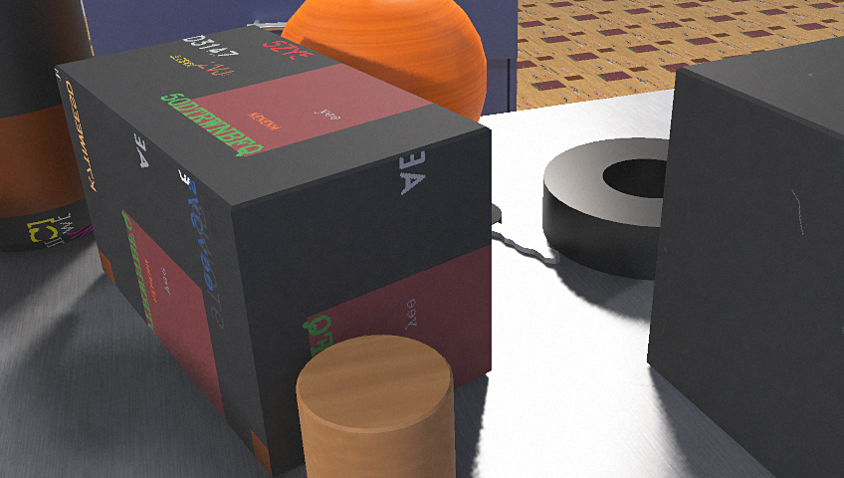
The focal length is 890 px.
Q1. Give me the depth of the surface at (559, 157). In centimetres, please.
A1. 31.9

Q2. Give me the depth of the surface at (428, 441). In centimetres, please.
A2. 17.9

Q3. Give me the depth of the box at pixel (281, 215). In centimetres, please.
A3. 18.1

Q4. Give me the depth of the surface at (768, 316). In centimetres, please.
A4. 19.2

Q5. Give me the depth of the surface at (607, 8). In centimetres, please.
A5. 415.5

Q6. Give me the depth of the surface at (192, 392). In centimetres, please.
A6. 23.8

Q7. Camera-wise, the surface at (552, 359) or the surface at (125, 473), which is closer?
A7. surface at (125, 473)

